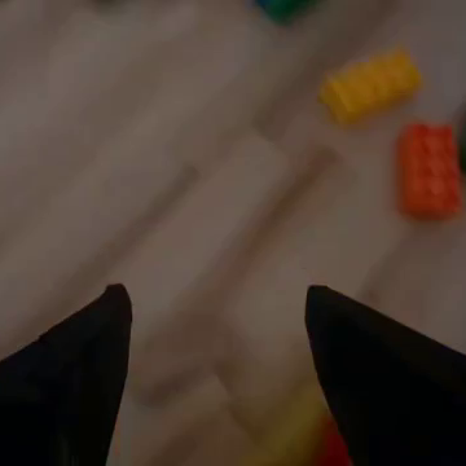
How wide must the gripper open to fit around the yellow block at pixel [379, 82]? 3.7cm.
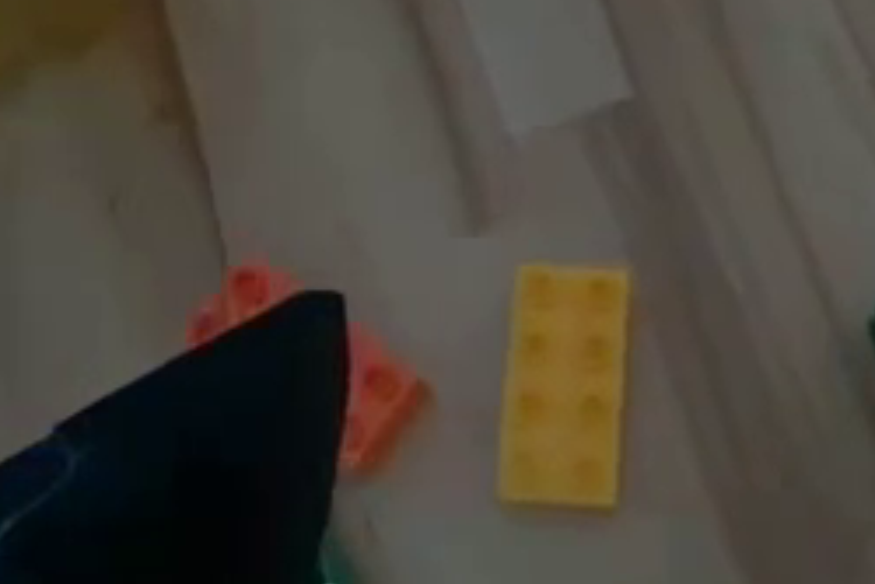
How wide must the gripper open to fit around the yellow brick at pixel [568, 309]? 3.2cm.
